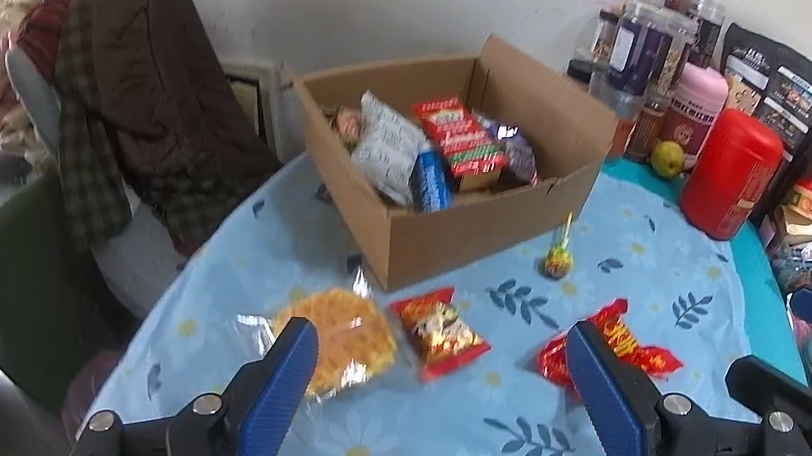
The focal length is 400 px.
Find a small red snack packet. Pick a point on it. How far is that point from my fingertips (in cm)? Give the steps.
Where the fingertips would meet: pixel (437, 319), depth ≈ 13.1 cm
Small red snack packet: pixel (445, 343), depth ≈ 26.7 cm
Forward = object depth − fingertip depth = 26.7 − 13.1 = 13.6 cm
Right of the fingertips ≈ 0.5 cm
Down from the fingertips ≈ 5.4 cm
Total distance = √(forward² + right² + down²) = √(13.6² + 0.5² + 5.4²) = 14.6 cm
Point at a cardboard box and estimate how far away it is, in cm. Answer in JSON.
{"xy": [408, 247], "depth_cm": 29.0}
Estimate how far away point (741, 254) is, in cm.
41.3
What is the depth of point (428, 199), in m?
0.369
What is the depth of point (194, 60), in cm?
71.1
